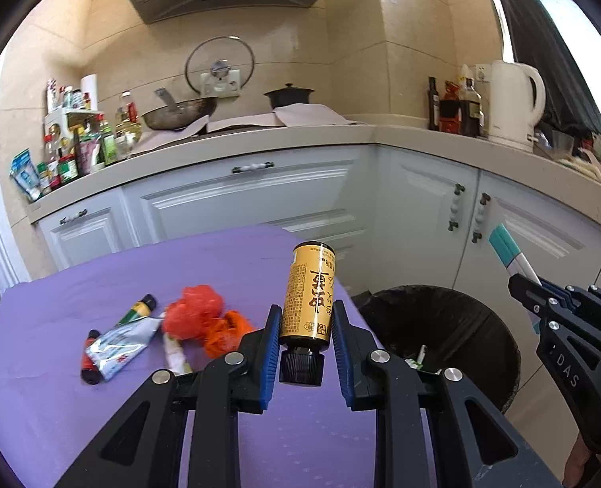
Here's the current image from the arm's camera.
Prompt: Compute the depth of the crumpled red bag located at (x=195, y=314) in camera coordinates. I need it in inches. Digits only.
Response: 6.7

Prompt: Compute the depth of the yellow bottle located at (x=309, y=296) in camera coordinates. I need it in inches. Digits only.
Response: 4.4

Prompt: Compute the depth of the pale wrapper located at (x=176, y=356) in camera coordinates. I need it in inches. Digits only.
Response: 7.1

